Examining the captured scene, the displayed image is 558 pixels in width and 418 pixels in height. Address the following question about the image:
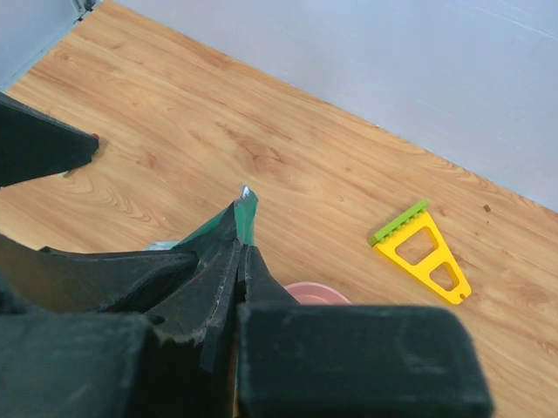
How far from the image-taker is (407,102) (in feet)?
1.799

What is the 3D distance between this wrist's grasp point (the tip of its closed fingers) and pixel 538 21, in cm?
41.6

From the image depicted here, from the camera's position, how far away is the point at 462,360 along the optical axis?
33 millimetres

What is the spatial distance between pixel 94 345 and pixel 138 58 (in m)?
0.702

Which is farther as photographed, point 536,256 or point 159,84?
point 159,84

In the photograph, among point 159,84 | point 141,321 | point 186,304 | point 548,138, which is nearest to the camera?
point 141,321

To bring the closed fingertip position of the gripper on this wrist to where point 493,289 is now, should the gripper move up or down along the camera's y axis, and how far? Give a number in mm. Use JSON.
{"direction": "down", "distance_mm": 93}

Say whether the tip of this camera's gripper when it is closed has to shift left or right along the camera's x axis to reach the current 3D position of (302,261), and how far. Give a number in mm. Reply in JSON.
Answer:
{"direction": "right", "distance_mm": 47}

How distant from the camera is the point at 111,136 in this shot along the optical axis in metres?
0.572

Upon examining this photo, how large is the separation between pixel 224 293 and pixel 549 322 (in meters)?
0.579

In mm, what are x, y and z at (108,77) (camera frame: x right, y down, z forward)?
(-290, -223, 615)

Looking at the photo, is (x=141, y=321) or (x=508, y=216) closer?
(x=141, y=321)

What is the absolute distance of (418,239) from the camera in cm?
54.3

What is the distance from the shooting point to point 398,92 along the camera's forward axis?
543 mm

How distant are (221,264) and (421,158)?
550 millimetres

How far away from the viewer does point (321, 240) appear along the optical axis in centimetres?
53.4

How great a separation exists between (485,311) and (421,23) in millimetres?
378

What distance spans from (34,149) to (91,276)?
0.308 feet

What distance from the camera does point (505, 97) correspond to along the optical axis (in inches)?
18.57

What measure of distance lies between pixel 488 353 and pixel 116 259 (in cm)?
53.0

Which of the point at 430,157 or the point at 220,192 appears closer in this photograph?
the point at 220,192

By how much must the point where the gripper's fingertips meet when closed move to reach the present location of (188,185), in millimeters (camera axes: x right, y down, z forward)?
(-120, -53, 402)

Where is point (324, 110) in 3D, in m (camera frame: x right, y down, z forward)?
(0.074, -0.163, 0.621)

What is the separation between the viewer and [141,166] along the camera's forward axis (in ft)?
1.823

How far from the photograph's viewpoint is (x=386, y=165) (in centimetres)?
59.1

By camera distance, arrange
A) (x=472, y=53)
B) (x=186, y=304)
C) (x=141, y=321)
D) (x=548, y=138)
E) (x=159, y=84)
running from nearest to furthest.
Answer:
(x=141, y=321) < (x=186, y=304) < (x=472, y=53) < (x=548, y=138) < (x=159, y=84)

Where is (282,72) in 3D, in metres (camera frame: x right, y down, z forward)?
(0.005, -0.228, 0.624)
